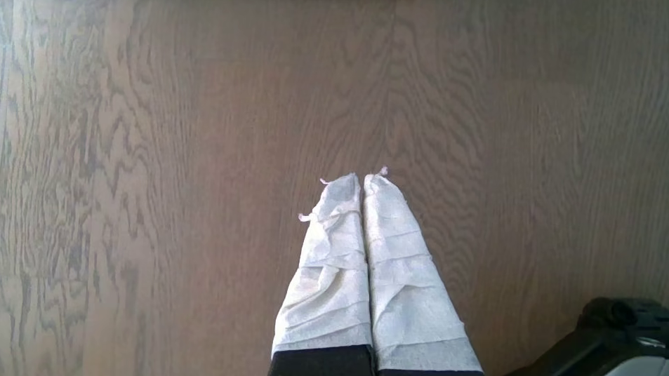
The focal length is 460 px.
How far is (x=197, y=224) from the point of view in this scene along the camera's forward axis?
59.7 centimetres

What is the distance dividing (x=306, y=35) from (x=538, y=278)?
1.442 ft

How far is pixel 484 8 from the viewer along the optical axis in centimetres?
61.2

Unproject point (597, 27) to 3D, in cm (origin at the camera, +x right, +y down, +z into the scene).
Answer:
(33.7, -20.6, 60.9)

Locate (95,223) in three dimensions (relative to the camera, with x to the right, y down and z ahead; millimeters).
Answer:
(-321, 48, 596)

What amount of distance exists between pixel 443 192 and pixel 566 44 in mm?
246

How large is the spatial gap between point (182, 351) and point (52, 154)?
0.32 m

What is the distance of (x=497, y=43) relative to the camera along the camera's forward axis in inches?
24.03

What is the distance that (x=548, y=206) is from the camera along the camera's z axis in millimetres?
600

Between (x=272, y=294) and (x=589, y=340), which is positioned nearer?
(x=589, y=340)

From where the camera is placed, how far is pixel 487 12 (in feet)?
2.01

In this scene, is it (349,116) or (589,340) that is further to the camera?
(349,116)

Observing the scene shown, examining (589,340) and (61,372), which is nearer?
(589,340)

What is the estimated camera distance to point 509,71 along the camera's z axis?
1.997ft

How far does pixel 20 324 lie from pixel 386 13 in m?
0.65

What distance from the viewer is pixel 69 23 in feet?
1.98

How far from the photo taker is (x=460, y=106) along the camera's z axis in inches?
23.94

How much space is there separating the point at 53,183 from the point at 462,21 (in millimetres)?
586

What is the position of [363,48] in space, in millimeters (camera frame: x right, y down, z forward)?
(38, -182, 612)

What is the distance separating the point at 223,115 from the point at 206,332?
291mm

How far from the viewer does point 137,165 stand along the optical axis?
599 millimetres
